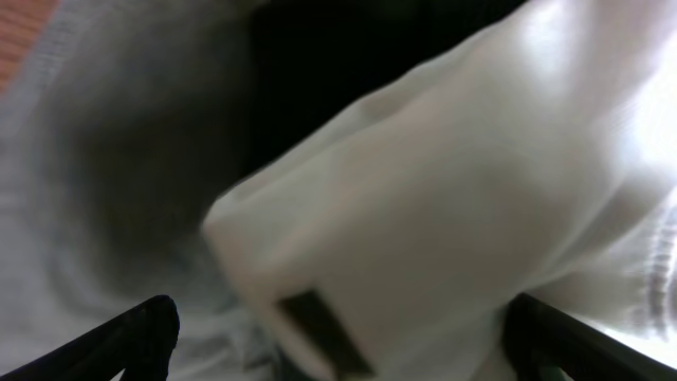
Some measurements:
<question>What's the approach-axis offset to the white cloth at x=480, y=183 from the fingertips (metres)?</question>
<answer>0.007 m</answer>
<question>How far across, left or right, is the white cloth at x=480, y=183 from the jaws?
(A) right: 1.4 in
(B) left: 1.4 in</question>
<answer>(A)</answer>
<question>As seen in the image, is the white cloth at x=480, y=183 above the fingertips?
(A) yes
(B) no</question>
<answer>(A)</answer>
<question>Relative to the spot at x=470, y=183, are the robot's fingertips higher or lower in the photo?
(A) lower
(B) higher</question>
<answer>(A)</answer>
